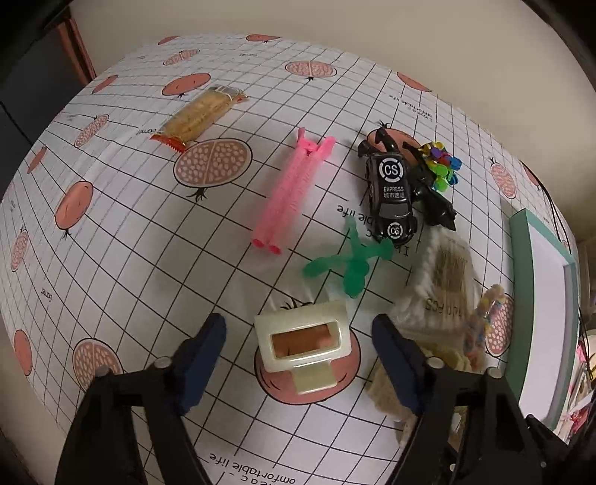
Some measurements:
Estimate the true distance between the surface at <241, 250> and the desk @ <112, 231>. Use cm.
12.7 centimetres

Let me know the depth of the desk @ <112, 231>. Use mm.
154 millimetres

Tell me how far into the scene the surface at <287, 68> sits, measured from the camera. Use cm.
23.9 centimetres

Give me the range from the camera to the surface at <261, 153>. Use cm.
18.5 centimetres

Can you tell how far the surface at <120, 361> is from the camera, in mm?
124 millimetres

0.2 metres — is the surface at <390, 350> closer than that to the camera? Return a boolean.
True

